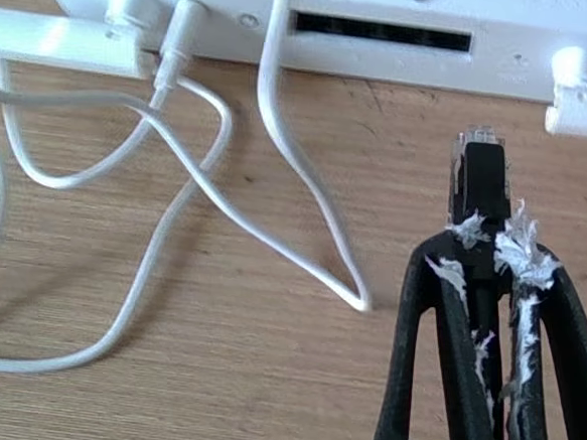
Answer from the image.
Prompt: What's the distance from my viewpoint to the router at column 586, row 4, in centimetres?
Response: 17.5

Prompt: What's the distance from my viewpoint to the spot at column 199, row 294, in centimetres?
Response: 19.0

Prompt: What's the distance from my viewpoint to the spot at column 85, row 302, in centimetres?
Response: 19.4

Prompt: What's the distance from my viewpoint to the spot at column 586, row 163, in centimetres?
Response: 19.2

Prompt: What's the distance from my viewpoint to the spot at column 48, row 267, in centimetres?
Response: 20.1

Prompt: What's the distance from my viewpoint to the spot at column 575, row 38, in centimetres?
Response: 17.5

